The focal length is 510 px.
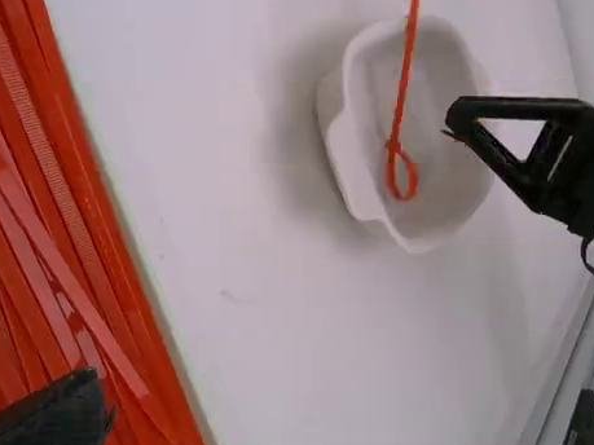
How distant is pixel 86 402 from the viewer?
3.69 inches

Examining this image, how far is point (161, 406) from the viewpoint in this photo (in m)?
0.21

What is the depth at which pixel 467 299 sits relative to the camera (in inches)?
17.10

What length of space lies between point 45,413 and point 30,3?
0.16 meters

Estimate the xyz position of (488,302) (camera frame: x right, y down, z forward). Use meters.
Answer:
(0.182, 0.076, 0.465)

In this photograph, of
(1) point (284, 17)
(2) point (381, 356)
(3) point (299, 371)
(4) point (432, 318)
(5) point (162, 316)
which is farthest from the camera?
(4) point (432, 318)

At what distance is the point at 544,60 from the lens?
0.70 meters

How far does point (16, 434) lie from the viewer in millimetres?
76

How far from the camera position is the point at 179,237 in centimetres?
23.9

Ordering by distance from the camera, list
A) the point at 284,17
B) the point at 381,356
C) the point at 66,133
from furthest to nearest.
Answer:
the point at 381,356 > the point at 284,17 > the point at 66,133

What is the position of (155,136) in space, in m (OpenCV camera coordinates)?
(-0.063, -0.039, 0.236)

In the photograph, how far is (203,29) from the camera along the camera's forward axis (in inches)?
10.32

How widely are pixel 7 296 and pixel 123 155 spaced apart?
73mm

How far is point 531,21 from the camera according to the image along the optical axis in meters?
0.67

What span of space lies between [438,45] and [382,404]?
0.27 meters

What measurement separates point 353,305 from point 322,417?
69 mm

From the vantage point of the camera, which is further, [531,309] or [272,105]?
[531,309]

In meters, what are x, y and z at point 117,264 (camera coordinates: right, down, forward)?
(-0.069, 0.016, 0.205)

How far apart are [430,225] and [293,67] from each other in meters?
0.14

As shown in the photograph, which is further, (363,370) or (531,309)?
(531,309)

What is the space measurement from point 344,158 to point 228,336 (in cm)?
10.8

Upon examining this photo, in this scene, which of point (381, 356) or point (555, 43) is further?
point (555, 43)

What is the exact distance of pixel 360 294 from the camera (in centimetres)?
32.9
